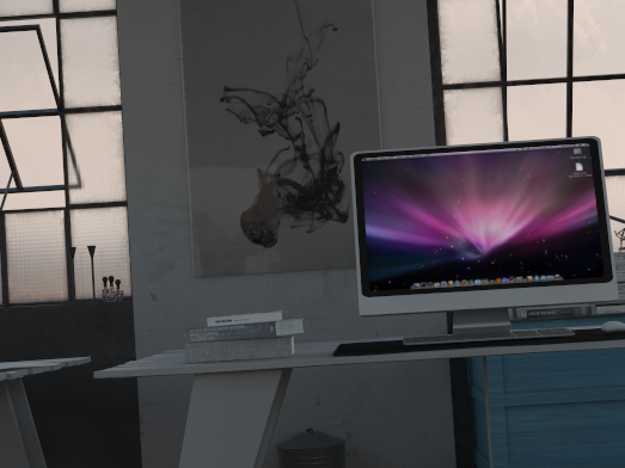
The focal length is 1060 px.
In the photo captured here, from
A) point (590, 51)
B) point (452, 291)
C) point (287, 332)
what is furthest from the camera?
point (590, 51)

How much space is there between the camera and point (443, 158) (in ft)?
9.93

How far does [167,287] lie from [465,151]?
1.96m

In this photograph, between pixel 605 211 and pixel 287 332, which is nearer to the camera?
pixel 287 332

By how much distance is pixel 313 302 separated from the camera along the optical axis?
4.59m

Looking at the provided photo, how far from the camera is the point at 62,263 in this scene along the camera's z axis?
16.2 ft

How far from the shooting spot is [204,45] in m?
4.66

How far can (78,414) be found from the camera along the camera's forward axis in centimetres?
474

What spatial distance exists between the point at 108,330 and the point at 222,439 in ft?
7.55

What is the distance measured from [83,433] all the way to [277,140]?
1.58 meters

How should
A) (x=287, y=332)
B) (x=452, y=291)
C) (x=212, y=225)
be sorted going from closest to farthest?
(x=287, y=332) < (x=452, y=291) < (x=212, y=225)

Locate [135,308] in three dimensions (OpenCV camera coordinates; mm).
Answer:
(-768, 325, 4605)

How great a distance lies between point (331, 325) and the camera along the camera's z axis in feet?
15.0

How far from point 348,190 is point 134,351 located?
1.21 m

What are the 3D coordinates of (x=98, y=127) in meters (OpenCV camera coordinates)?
(-1.00, -0.50, 4.99)

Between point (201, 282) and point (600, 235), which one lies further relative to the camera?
point (201, 282)

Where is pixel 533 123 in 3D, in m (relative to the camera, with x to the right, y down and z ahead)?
(1.04, -0.52, 5.00)

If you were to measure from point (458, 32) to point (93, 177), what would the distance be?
6.01 feet

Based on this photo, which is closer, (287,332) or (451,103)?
(287,332)

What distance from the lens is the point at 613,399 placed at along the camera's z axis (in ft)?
13.5

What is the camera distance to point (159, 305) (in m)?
4.60

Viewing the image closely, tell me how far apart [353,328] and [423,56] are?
4.02ft

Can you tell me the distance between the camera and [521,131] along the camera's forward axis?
5.01 meters
